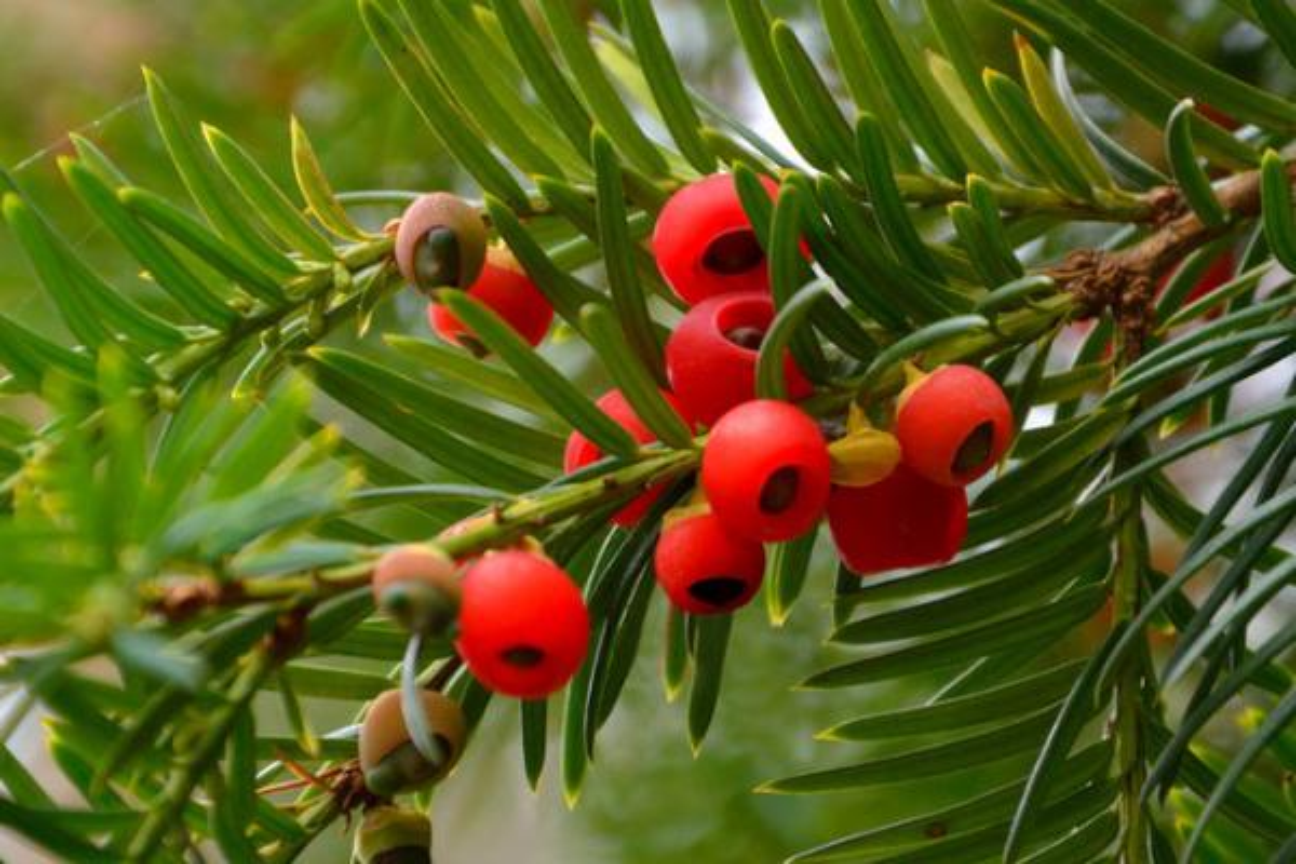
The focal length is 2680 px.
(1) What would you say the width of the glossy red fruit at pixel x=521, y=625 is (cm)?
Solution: Approx. 1.0 cm.
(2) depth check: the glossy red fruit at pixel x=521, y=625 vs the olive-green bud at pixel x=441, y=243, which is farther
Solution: The olive-green bud.
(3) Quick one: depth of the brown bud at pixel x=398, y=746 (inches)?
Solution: Approx. 7.8 in.
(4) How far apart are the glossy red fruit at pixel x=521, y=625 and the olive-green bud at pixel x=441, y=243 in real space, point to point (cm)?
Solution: Approx. 4.8 cm.
